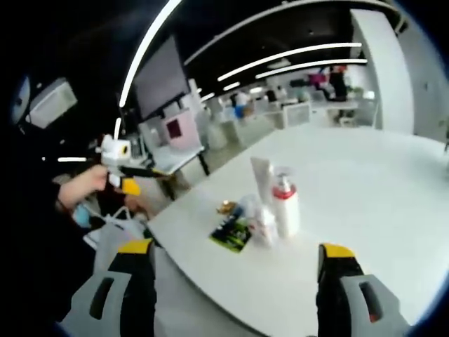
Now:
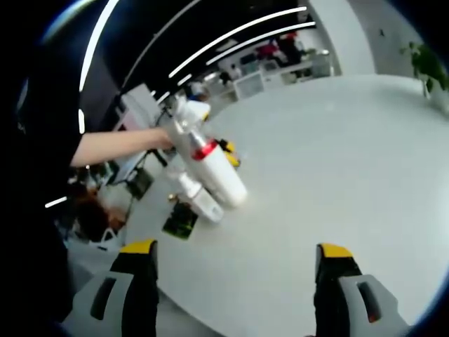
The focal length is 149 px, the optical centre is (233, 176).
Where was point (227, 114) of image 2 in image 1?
[276, 141]
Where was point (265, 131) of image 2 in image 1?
[315, 175]
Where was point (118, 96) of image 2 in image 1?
[184, 94]
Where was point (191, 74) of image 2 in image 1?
[239, 83]
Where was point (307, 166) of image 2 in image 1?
[345, 218]
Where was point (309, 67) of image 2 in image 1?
[354, 108]
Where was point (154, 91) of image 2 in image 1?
[200, 89]
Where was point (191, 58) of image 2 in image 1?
[243, 68]
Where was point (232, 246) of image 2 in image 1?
[281, 266]
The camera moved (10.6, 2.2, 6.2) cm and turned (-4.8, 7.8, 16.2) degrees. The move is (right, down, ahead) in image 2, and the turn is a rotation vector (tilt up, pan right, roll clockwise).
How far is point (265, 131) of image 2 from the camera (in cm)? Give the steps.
In image 1: (315, 175)
Lens distortion: too large to triangulate
Estimated depth ≈ 44.5 cm
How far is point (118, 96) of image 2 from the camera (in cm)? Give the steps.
In image 1: (184, 94)
Lens distortion: too large to triangulate
Estimated depth ≈ 43.5 cm
